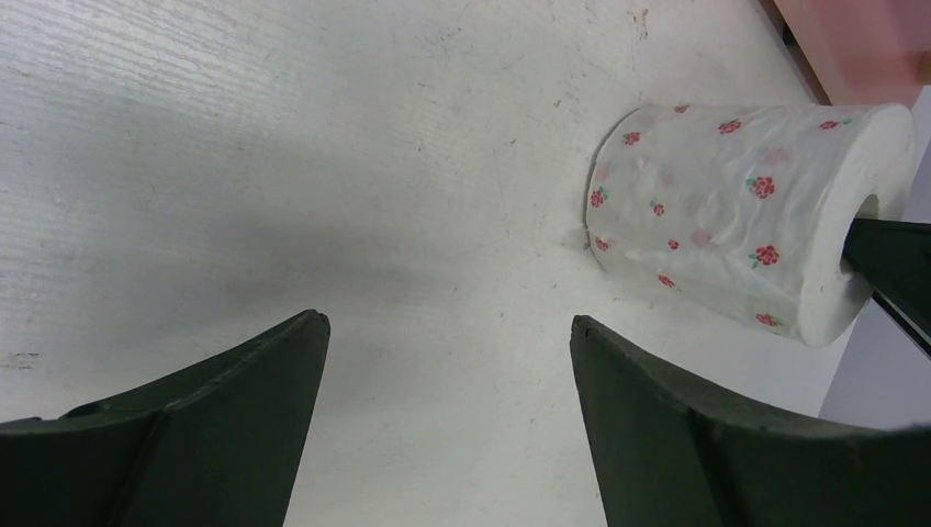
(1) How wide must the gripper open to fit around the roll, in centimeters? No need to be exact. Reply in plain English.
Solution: The span of the roll from edge to edge is 12 cm.
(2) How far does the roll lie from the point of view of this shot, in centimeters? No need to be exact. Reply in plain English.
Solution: In this image, the depth of the roll is roughly 20 cm.
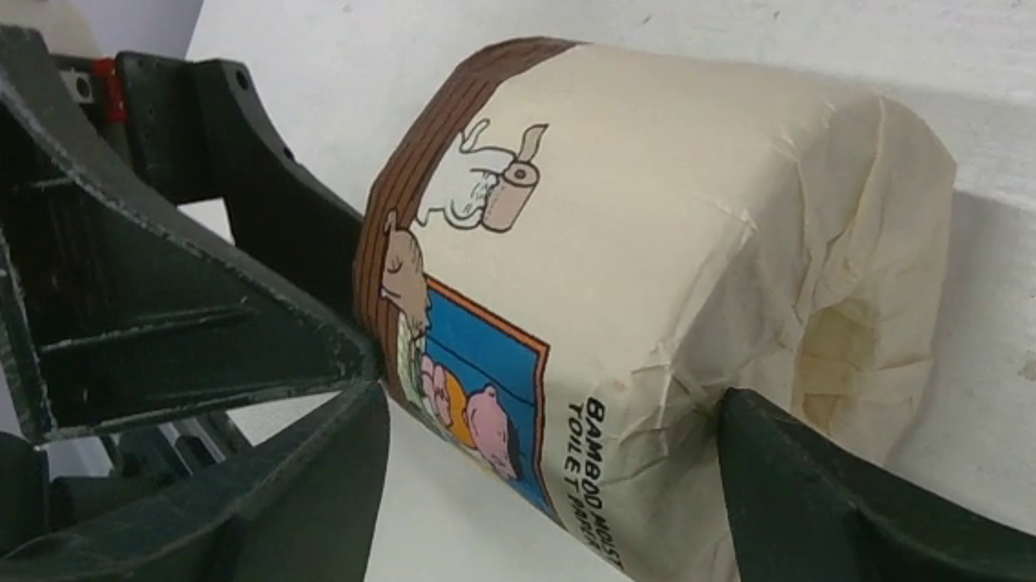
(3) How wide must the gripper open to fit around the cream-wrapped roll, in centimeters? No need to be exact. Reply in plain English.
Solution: The span of the cream-wrapped roll from edge to edge is 14 cm.
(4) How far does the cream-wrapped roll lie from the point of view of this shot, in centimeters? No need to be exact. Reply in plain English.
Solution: In this image, the depth of the cream-wrapped roll is roughly 14 cm.
